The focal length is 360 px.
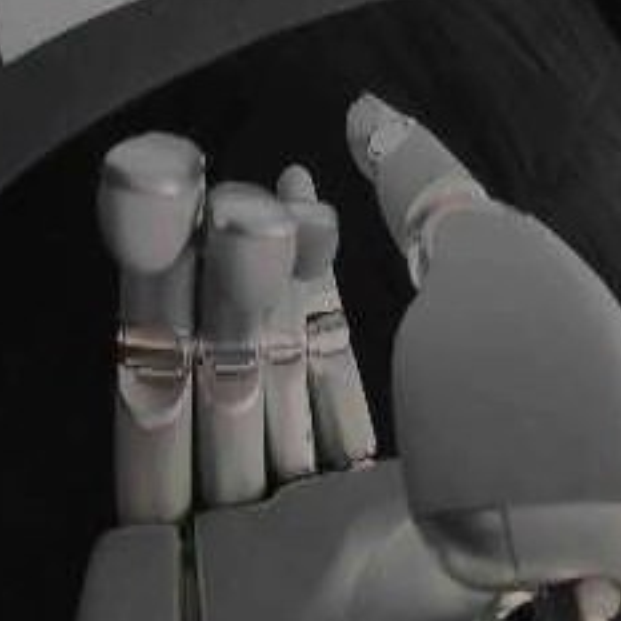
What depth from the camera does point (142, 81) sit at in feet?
0.60

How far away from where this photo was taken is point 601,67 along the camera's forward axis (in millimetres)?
1272

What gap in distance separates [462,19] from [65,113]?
1.34 meters

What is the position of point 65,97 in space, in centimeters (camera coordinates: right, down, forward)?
(-13.0, -8.1, 15.0)

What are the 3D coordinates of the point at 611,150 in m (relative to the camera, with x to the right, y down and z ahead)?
(1.367, -0.566, 1.188)

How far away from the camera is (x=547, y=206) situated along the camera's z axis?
1023 millimetres

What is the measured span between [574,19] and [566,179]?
0.94m

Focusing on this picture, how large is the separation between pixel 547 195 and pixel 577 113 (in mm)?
487

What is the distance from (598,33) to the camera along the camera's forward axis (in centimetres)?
133.3

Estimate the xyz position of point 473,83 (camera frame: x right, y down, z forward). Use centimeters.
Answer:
(52.7, -60.2, 100.5)

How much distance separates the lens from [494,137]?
997 mm

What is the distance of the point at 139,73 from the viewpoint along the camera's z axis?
0.580ft

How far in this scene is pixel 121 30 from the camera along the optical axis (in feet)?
0.47

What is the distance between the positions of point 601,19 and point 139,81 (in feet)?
8.31

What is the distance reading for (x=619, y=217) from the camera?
3.747 ft

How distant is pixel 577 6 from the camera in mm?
1307
